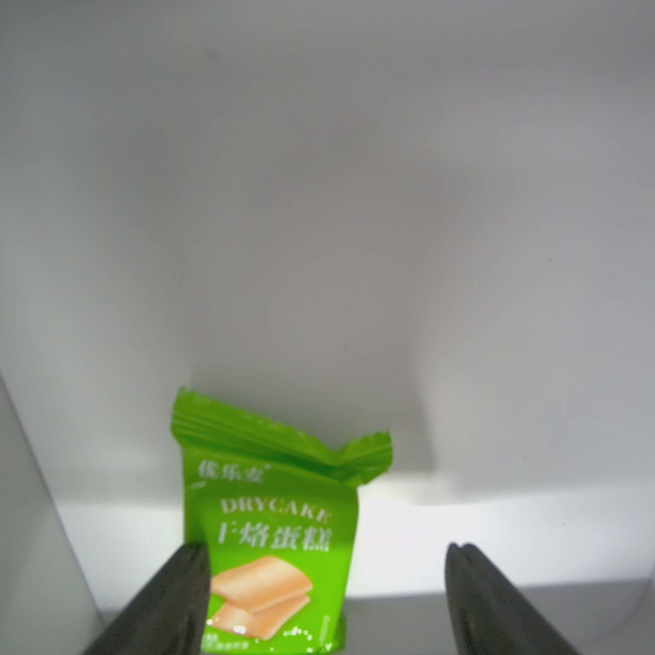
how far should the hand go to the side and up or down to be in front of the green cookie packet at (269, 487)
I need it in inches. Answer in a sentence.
The sideways and vertical offset from the gripper's axis to the green cookie packet at (269, 487) is 0.4 in left and 0.8 in up.
